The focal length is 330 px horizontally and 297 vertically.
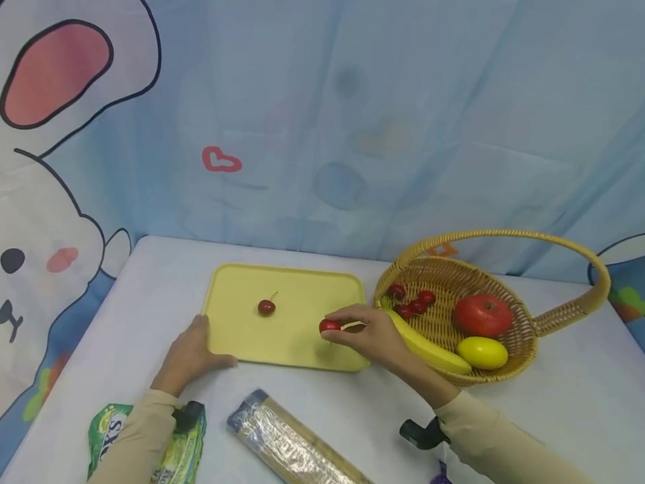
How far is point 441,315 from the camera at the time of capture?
2.249ft

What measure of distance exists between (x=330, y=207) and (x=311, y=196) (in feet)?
0.151

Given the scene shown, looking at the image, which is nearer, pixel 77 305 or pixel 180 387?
pixel 180 387

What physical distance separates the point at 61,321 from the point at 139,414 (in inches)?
10.21

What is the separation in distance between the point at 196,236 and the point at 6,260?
0.374 meters

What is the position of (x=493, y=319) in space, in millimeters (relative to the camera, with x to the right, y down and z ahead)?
(287, 147, 627)

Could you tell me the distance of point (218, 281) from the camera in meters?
0.655

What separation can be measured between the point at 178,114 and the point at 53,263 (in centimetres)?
33.1

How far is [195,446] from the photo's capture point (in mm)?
448

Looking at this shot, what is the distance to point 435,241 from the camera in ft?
1.573

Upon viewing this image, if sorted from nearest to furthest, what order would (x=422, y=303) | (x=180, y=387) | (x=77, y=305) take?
(x=180, y=387), (x=77, y=305), (x=422, y=303)

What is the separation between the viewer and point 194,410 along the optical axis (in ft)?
1.507

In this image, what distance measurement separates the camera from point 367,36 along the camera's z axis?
426 millimetres

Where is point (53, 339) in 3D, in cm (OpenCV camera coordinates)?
(-44.3, 18.1, 47.8)

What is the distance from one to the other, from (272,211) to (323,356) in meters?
0.315

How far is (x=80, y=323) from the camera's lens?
531 mm

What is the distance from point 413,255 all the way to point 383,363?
0.550ft

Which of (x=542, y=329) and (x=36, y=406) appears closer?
(x=36, y=406)

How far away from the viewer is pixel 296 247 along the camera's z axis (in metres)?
0.740

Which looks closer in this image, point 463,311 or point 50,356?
point 50,356

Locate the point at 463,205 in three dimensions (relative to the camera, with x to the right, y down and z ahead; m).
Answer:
(0.245, -0.071, 0.641)

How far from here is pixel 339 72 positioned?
1.505 feet

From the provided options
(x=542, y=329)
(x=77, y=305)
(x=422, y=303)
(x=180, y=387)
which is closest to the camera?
(x=180, y=387)
